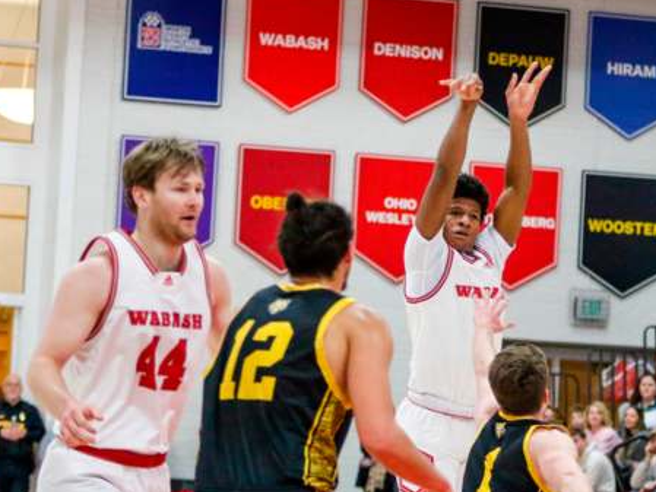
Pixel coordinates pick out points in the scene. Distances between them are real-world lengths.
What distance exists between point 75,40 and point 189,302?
632 inches

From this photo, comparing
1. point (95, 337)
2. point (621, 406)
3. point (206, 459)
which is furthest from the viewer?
point (621, 406)

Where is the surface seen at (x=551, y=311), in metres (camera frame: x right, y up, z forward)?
(2.80, -0.83, 24.25)

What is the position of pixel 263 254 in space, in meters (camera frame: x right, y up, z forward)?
(-0.78, -0.11, 23.52)

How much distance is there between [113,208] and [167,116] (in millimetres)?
1283

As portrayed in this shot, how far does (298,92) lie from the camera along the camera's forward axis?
936 inches

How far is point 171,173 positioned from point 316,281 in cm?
131

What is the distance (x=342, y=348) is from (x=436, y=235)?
338cm

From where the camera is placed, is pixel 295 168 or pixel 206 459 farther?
pixel 295 168

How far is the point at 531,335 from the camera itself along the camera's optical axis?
2419cm

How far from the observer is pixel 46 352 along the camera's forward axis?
7352 mm

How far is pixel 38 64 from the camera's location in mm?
24035

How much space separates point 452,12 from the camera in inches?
952

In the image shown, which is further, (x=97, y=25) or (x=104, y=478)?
(x=97, y=25)

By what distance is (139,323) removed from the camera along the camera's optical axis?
7469 millimetres

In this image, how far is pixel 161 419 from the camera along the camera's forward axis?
7641 millimetres

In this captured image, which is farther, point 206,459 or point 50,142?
point 50,142

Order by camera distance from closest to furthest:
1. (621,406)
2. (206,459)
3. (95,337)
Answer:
1. (206,459)
2. (95,337)
3. (621,406)

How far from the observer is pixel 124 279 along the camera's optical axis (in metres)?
7.46

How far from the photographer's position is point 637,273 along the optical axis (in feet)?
80.4

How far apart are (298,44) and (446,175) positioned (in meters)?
14.8

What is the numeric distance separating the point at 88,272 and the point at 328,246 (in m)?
1.45

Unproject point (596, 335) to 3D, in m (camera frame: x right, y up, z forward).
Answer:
(3.40, -1.13, 24.42)
